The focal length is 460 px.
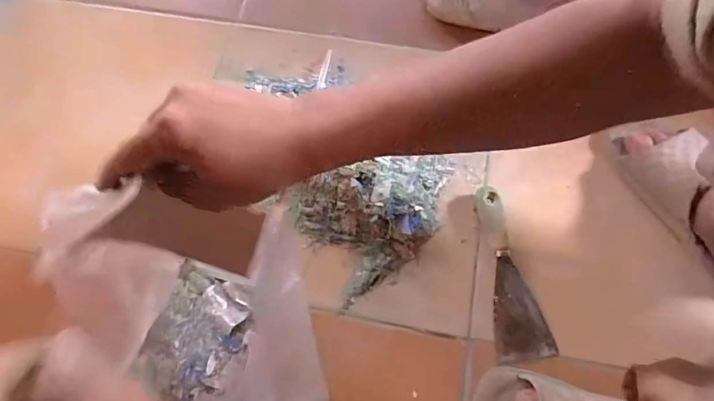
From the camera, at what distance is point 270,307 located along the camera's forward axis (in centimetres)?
43.3

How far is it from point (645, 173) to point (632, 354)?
0.695ft

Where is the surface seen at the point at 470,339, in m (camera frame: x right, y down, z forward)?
(0.129, 0.158, 0.525)

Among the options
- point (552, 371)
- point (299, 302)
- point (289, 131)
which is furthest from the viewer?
point (552, 371)

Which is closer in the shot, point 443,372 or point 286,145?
point 286,145

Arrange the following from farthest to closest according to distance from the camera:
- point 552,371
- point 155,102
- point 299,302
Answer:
point 155,102 > point 552,371 > point 299,302

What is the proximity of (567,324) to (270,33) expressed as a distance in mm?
568

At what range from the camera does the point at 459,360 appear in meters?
0.515

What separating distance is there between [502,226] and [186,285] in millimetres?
366

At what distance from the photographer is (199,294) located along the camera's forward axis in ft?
1.630

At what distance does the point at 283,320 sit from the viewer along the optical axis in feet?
1.428

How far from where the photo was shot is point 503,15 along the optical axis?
65.5 cm

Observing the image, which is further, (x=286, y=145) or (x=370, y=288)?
(x=370, y=288)

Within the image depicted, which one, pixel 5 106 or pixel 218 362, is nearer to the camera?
pixel 218 362

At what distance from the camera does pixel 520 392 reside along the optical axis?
1.597 ft

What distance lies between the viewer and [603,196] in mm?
596

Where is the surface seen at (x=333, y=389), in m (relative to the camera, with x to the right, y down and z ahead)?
(-0.026, 0.207, 0.506)

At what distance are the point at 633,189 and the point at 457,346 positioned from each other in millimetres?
302

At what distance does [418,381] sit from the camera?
1.682 ft

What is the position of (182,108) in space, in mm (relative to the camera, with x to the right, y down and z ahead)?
(-96, -51, 256)

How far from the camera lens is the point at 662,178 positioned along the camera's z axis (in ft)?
1.764

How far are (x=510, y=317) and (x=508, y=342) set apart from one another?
28 mm

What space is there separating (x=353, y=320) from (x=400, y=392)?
0.093 meters
